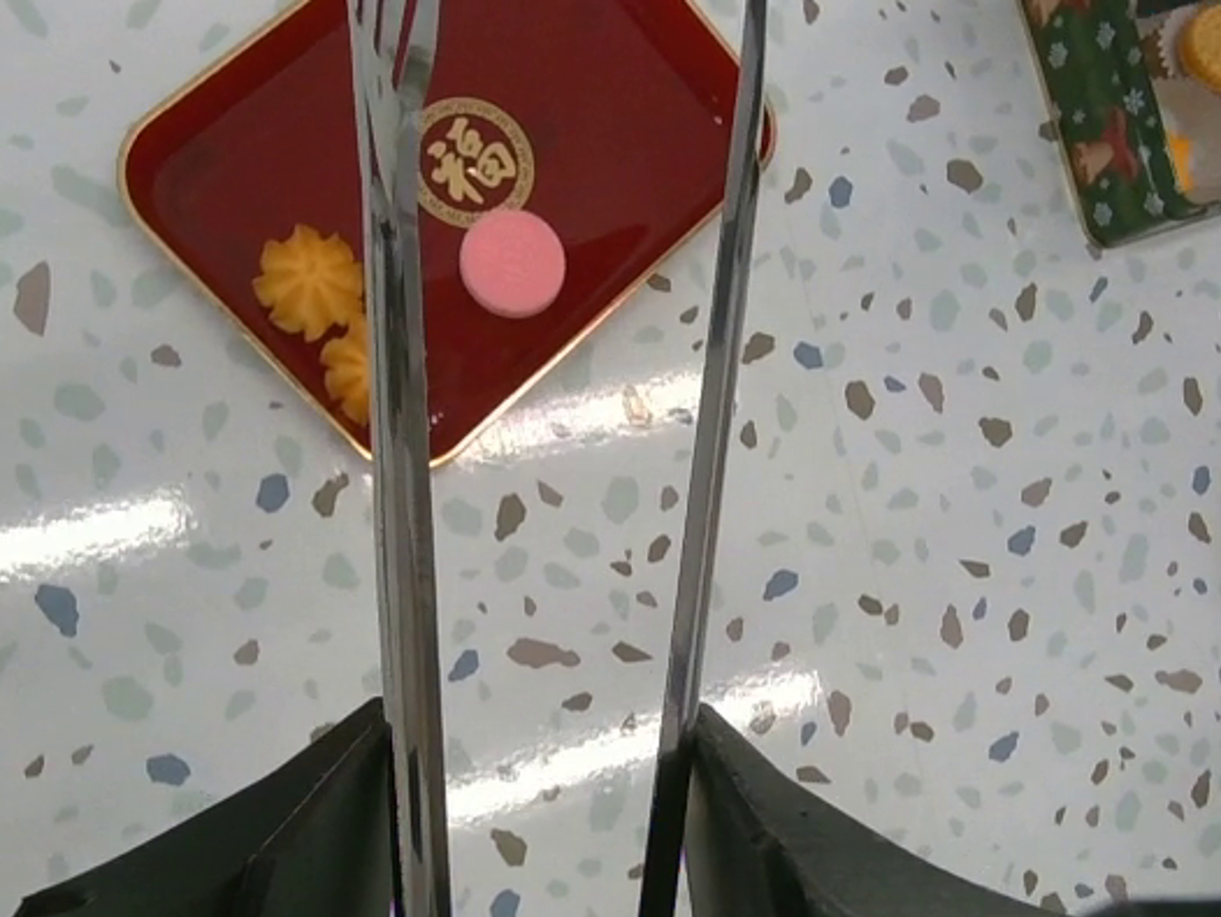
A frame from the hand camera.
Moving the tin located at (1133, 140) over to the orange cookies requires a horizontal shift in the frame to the left.
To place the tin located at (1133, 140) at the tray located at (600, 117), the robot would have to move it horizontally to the left in the image.
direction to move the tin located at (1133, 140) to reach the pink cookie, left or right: left
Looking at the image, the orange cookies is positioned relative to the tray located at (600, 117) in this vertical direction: down.
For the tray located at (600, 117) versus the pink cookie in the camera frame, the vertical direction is up.
